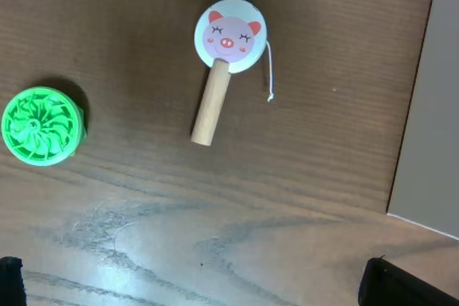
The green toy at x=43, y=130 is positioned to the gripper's left.
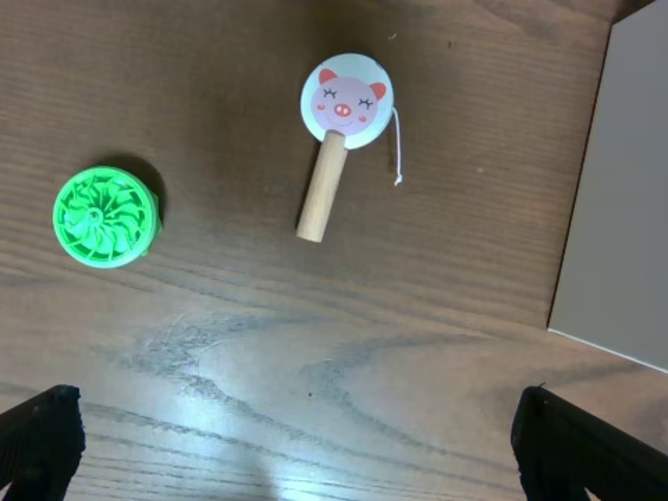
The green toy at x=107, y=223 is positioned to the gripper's left.
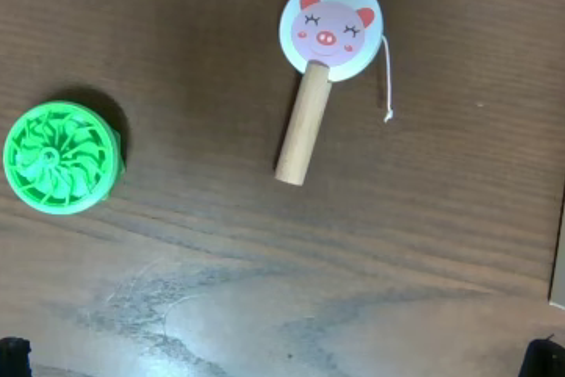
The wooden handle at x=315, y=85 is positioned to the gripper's right.
